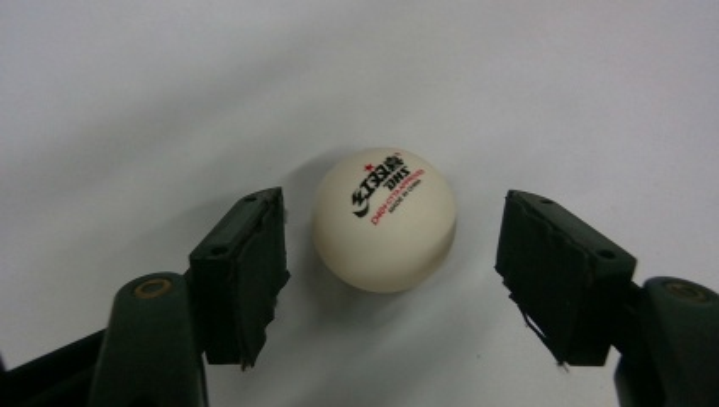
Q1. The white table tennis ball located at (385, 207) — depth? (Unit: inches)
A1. 3.3 in

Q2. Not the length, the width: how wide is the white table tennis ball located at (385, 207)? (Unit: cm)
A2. 3.5 cm

